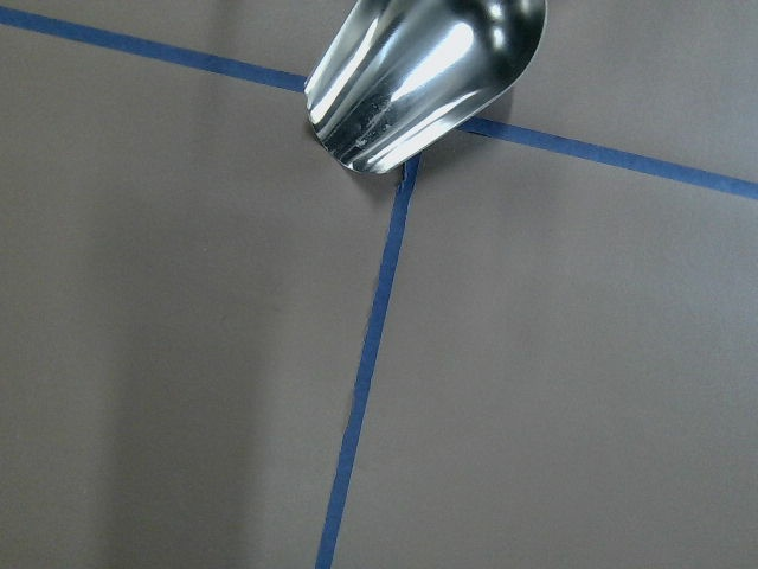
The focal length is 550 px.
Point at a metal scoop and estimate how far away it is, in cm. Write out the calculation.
Position in the image: (415, 77)
Endpoints: (304, 87), (511, 87)
Span in the image = 511 − 304 = 207 px
Real span ≈ 11.9 cm
Distance from the camera = focal length × real span ÷ span in the image = 550 × 11.9 ÷ 207 = 31.6 cm
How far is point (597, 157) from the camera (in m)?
0.348
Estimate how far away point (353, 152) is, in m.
0.327
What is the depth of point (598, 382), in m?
0.358
